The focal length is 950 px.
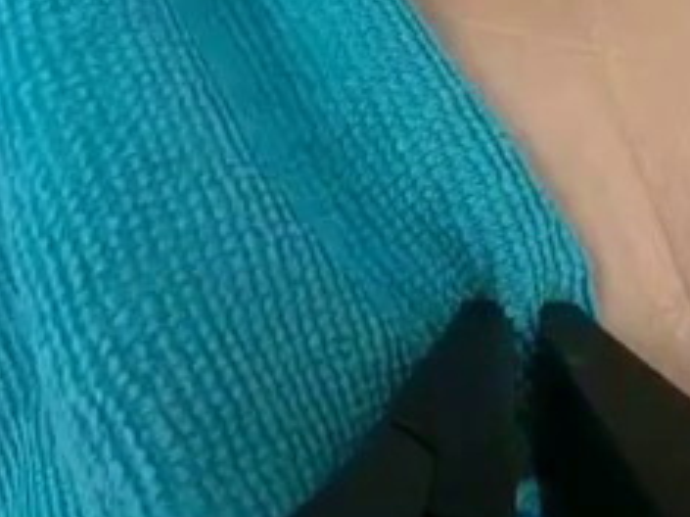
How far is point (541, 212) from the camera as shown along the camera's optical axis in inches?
3.98

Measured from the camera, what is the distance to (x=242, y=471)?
10.3cm

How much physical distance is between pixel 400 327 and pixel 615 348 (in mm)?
25

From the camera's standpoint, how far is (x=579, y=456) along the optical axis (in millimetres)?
83

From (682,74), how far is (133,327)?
65 mm

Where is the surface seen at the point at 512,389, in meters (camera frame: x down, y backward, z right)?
(0.012, -0.085, 0.015)

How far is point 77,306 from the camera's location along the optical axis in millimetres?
108

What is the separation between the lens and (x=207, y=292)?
10.6cm

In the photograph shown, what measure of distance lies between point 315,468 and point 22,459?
0.040 metres

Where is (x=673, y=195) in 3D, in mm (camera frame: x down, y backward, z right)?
(-7, -99, 35)

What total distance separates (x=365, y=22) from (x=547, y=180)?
0.028 metres

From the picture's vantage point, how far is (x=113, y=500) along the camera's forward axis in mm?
105

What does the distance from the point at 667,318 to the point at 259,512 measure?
0.155 ft

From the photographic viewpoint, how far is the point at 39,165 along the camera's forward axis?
11.1cm

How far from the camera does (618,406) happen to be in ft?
0.254

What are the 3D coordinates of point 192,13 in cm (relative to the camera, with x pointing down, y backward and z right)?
(-2.9, -11.5, -1.8)

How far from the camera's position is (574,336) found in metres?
0.093
